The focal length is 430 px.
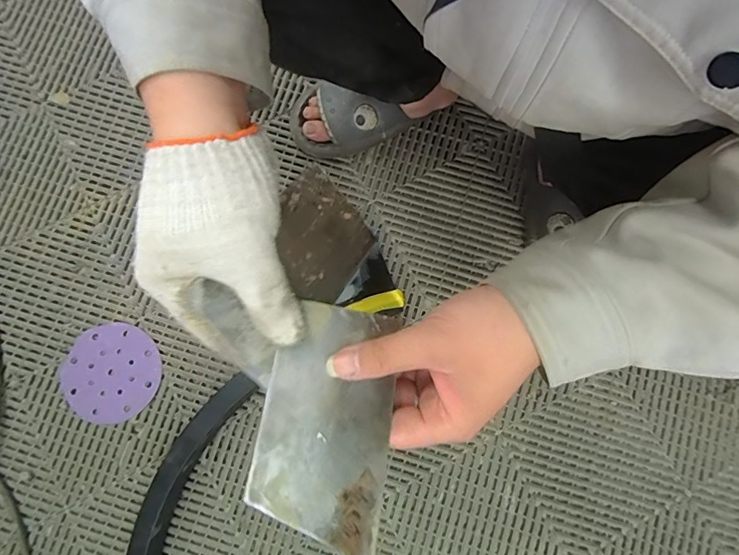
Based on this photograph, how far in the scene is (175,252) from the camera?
214 millimetres

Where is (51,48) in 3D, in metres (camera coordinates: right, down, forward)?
(-0.525, -0.377, 0.702)

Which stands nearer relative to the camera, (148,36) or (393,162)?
(148,36)

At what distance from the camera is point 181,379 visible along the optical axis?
2.069 ft

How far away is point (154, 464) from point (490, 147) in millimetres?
688

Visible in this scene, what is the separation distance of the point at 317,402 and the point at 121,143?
2.108 ft

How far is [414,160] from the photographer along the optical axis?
26.93 inches

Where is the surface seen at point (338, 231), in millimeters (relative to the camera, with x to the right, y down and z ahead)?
(-22, -33, 299)

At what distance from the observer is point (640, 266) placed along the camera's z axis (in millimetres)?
226

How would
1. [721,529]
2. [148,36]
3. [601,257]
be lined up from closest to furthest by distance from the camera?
[148,36]
[601,257]
[721,529]

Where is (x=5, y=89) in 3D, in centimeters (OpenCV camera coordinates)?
(-58.4, -30.1, 68.3)

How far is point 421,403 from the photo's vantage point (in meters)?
0.258

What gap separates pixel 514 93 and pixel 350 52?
0.255 m

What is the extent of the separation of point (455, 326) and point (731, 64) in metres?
0.156

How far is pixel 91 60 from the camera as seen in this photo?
2.305 ft

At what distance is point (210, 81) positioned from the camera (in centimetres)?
21.7

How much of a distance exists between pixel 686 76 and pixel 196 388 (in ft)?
2.123

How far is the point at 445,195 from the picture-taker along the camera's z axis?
674mm

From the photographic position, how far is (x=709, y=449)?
587mm

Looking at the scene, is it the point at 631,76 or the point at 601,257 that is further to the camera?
the point at 601,257

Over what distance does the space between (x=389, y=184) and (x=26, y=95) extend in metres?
0.603

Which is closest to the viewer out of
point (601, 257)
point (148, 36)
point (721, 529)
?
point (148, 36)

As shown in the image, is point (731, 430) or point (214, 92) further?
point (731, 430)
